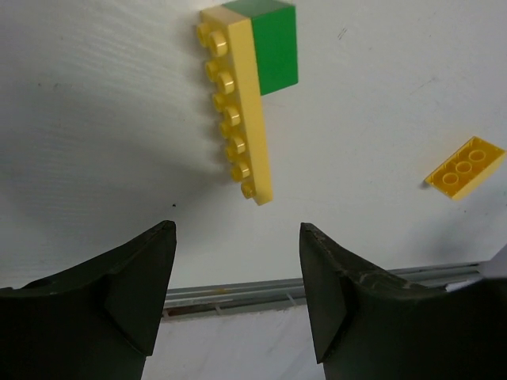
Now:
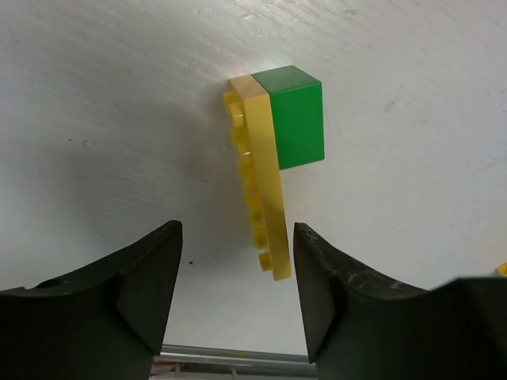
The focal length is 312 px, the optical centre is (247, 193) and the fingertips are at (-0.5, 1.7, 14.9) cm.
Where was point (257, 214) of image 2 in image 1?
[241, 143]
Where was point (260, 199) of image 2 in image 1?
[243, 128]
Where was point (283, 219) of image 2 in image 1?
[265, 144]
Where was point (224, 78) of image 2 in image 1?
[194, 10]
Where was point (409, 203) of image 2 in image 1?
[359, 126]
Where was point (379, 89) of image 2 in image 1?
[333, 18]
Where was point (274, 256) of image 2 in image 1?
[258, 181]
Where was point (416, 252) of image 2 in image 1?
[365, 173]
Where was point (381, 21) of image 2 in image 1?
out of view
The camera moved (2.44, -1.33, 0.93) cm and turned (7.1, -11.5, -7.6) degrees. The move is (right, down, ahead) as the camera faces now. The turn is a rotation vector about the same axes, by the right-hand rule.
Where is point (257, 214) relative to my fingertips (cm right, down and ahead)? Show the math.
In image 1: (241, 143)
Lens distortion: small
With the camera's turn undone = (241, 143) rotated by (-7.1, 11.5, 7.6) degrees = (308, 185)
Disparity in x = 308 - 257 = 51 px
Pixels from centre = 308 - 247 = 61 px
Depth = (focal length * move right - pixels from centre * move ahead) / disparity = (312 * 2.44 - 61 * 0.93) / 51 = (761.28 - 56.73) / 51 = 704.55 / 51 = 13.8 cm
Right of the camera = (x - centre x) * depth / focal length = (257 - 247) * 13.8 / 312 = 0.4 cm
Down from the camera = (y - centre y) * depth / focal length = (214 - 193) * 13.8 / 312 = 0.9 cm
Offset = (right, down, depth) - fingertips = (0.4, 0.9, 13.8) - (-0.5, 1.7, 14.9) = (0.9, -0.8, -1.1) cm
Is that point where the fingertips would close? maybe
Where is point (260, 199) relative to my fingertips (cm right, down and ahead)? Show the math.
In image 1: (243, 128)
Lens distortion: small
With the camera's turn undone = (243, 128) rotated by (-7.1, 11.5, 7.6) degrees = (312, 171)
Disparity in x = 312 - 260 = 52 px
Pixels from centre = 312 - 247 = 65 px
Depth = (focal length * move right - pixels from centre * move ahead) / disparity = (312 * 2.44 - 65 * 0.93) / 52 = (761.28 - 60.45) / 52 = 700.83 / 52 = 13.5 cm
Right of the camera = (x - centre x) * depth / focal length = (260 - 247) * 13.5 / 312 = 0.6 cm
Down from the camera = (y - centre y) * depth / focal length = (199 - 193) * 13.5 / 312 = 0.3 cm
Offset = (right, down, depth) - fingertips = (0.6, 0.3, 13.5) - (-0.5, 1.7, 14.9) = (1.1, -1.4, -1.4) cm
Is that point where the fingertips would close? no
